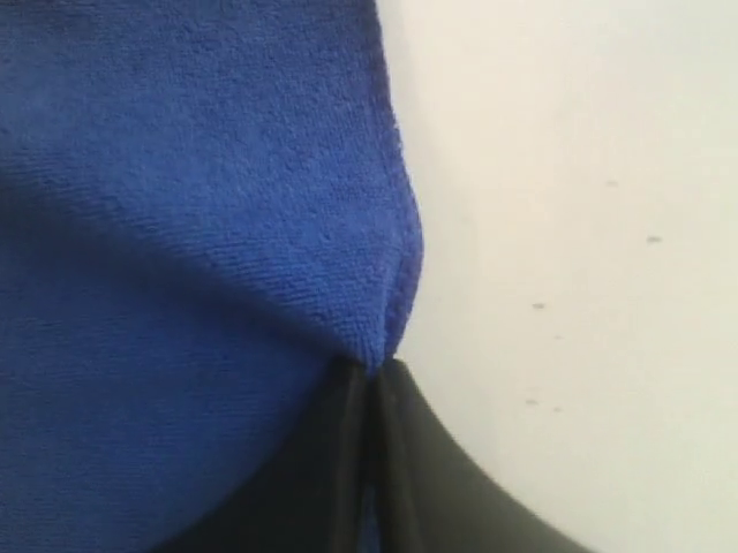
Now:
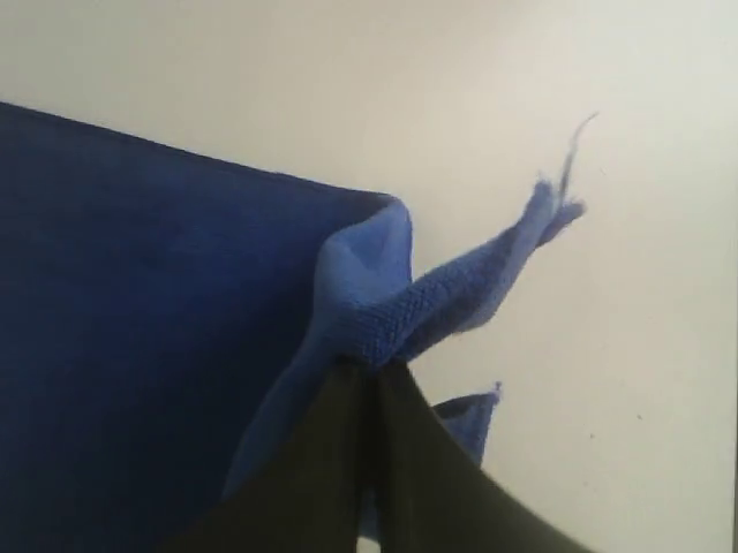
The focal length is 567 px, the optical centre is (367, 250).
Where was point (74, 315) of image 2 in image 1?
out of view
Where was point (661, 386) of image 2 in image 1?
[678, 162]
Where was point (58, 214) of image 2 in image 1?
out of view
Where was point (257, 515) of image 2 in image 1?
on the gripper
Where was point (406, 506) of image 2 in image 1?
on the gripper
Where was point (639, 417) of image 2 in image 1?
[631, 243]
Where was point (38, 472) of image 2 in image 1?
out of view
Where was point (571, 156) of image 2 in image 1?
out of view
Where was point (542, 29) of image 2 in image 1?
out of view
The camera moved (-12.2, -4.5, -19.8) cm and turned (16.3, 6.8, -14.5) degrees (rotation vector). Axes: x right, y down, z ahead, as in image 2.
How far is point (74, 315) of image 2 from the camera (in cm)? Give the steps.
Match in image 1: out of view, so can't triangulate
Depth by eye: about 28.6 cm
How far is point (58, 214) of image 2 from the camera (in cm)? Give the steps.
Match in image 1: out of view, so can't triangulate
Depth by eye: about 29.0 cm
